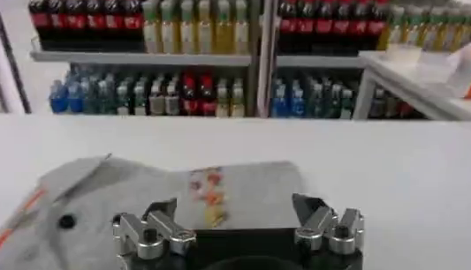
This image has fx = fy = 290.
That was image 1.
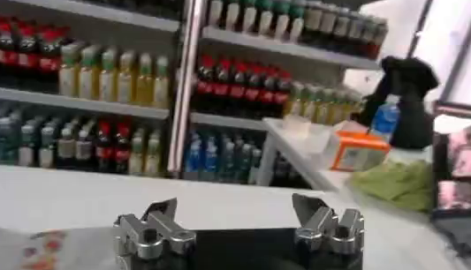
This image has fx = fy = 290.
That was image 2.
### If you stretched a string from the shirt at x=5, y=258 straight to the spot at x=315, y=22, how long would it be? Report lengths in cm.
approximately 132.2cm

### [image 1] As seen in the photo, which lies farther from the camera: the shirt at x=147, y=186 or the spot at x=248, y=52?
the spot at x=248, y=52

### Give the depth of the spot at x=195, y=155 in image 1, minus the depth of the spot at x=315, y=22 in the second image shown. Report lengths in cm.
-90.1cm

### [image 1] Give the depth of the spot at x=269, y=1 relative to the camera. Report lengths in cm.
approximately 97.0cm

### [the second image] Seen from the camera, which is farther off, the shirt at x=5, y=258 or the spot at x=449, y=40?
the spot at x=449, y=40

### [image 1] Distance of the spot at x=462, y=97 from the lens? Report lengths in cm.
approximately 65.7cm

